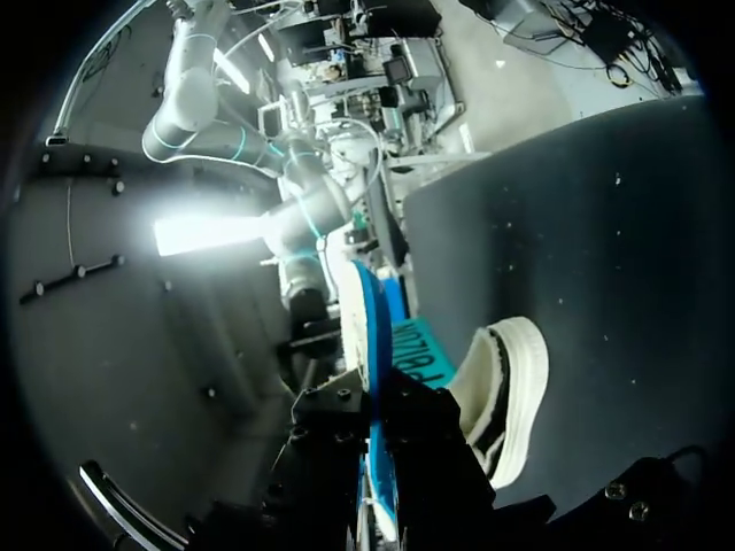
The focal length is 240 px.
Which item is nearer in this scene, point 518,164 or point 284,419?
point 518,164

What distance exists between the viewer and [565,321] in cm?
13.9

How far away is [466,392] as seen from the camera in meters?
0.234

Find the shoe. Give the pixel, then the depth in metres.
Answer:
(505, 392), 0.170 metres

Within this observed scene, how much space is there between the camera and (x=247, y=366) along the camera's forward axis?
11.075ft

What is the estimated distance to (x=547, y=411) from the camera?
160mm

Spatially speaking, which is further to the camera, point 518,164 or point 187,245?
point 187,245

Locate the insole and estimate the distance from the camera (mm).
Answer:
[373, 333], 96 mm

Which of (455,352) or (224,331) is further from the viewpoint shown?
(224,331)

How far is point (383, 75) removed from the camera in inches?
57.39

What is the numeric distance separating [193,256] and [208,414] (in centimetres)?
207.0

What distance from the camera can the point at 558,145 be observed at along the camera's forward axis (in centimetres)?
10.5

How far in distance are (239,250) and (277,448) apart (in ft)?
10.328

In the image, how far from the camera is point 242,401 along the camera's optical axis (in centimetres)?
302.0

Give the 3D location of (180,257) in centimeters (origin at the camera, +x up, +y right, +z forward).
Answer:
(29.9, -232.6, 221.9)

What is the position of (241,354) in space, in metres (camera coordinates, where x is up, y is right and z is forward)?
(-1.126, -2.090, 3.295)

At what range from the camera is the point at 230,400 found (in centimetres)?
283.4

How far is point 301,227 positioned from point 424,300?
1.346ft

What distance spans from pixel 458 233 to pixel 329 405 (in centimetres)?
31.5
